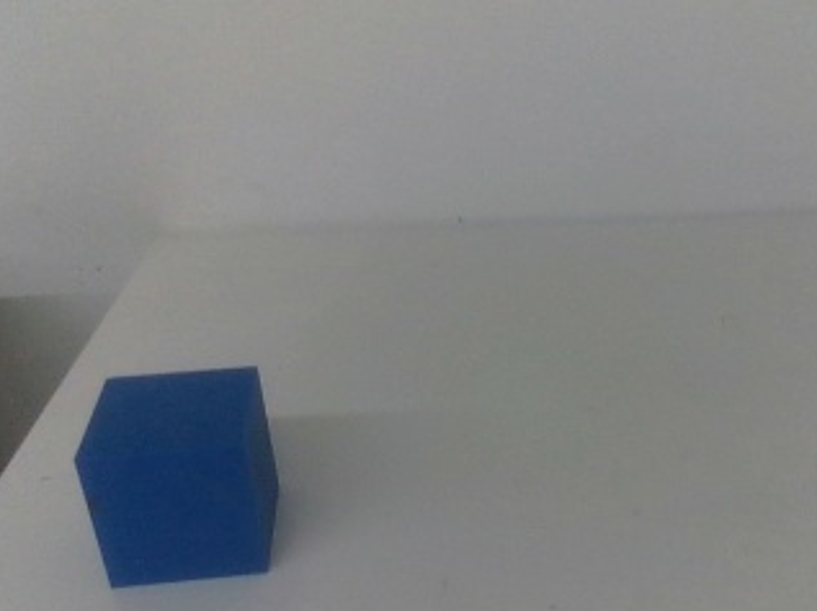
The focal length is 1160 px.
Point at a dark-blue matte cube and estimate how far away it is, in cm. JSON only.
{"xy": [179, 475], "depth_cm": 36.5}
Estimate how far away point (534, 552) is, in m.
0.39
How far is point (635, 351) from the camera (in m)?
0.51
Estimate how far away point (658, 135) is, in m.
0.61
